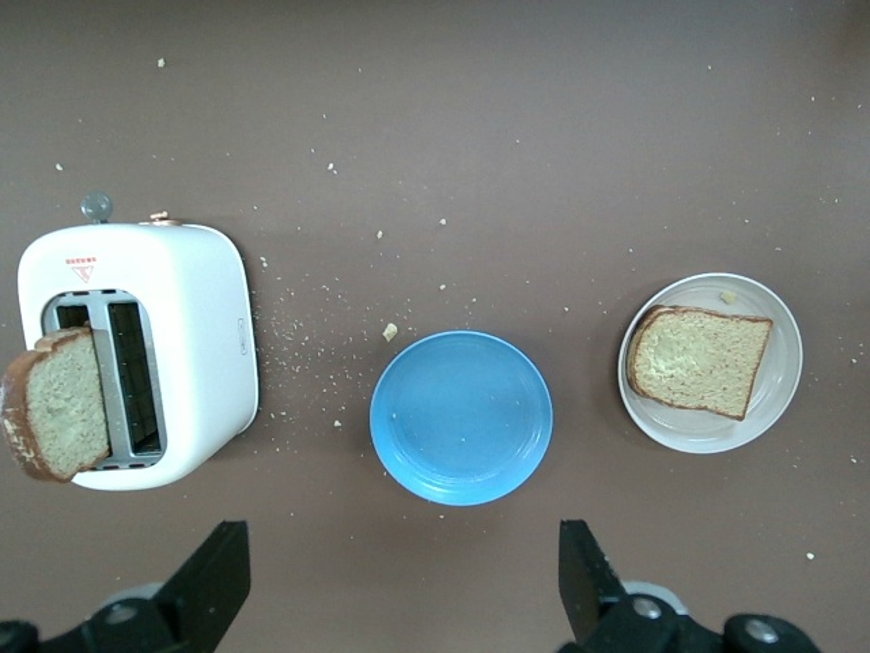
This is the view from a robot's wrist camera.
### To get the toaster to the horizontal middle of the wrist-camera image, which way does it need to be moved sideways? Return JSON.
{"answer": "right"}

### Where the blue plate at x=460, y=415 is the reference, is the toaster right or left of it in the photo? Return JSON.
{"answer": "left"}

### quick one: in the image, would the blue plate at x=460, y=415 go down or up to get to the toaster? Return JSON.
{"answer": "up"}

